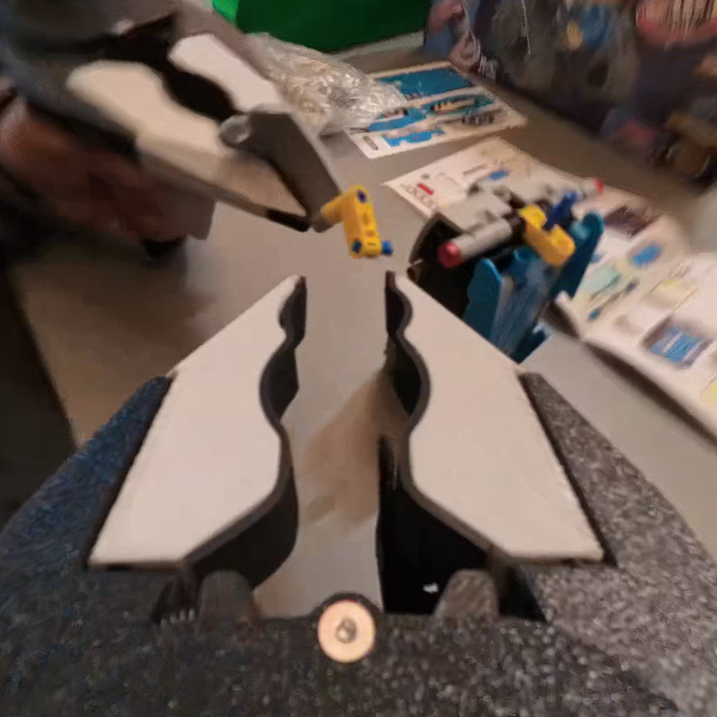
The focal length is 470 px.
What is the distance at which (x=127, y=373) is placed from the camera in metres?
0.246

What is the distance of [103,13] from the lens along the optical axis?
0.589 feet

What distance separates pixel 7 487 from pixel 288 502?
174 mm

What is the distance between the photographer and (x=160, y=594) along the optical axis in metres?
0.061

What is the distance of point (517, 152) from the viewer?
0.393 meters

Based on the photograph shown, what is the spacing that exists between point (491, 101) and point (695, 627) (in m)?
0.486

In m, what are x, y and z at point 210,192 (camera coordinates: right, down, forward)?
(-0.053, -0.060, 0.165)

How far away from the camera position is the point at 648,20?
338 mm

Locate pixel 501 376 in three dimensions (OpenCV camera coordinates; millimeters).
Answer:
(28, 3, 94)

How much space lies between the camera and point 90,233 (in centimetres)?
30.3

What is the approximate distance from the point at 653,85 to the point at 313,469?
39.1cm

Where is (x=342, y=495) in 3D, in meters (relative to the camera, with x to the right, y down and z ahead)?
(-0.007, 0.061, 0.220)

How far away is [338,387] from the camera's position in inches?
9.90

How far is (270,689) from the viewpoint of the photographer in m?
0.049

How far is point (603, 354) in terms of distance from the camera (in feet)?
0.909
